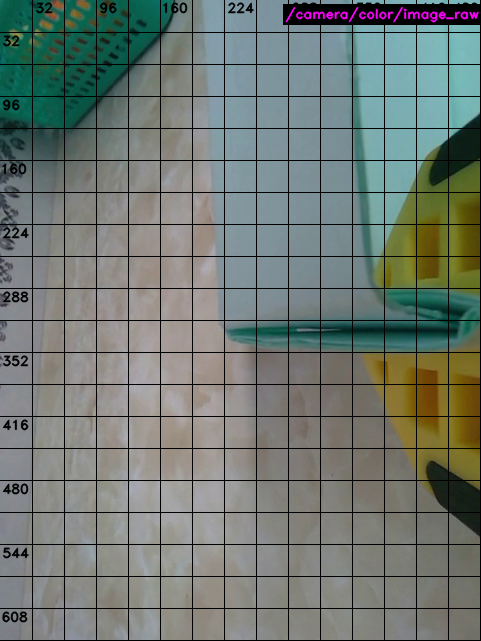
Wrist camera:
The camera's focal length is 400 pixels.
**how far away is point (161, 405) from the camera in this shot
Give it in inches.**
Maybe 9.6 inches.

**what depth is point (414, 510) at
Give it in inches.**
5.3 inches from the camera.

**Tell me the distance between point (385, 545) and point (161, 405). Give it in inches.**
About 5.8 inches apart.

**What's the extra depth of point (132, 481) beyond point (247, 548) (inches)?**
Point (132, 481) is farther by 2.8 inches.

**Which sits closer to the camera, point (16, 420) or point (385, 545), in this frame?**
That's point (385, 545).

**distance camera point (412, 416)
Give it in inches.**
Its depth is about 2.7 inches.

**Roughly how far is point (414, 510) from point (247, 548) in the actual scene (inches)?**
Around 3.3 inches, point to point.

